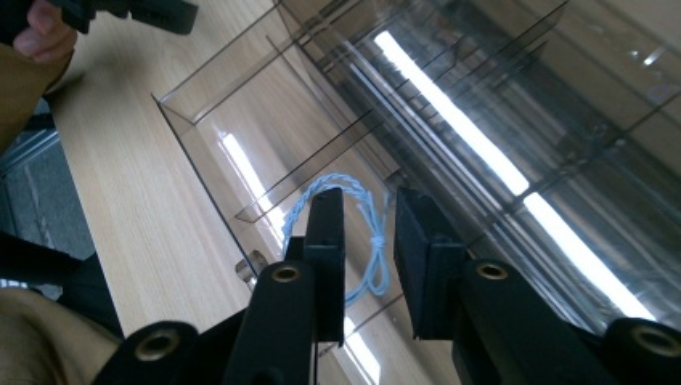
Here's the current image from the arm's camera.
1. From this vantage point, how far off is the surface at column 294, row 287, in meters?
It's 0.066 m away.
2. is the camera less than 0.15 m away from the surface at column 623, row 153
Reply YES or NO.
NO
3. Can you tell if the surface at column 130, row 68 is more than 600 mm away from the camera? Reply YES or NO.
NO
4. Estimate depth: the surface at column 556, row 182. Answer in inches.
8.5 in or so.
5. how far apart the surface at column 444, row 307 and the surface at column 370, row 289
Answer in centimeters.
Estimated: 15.1 cm.
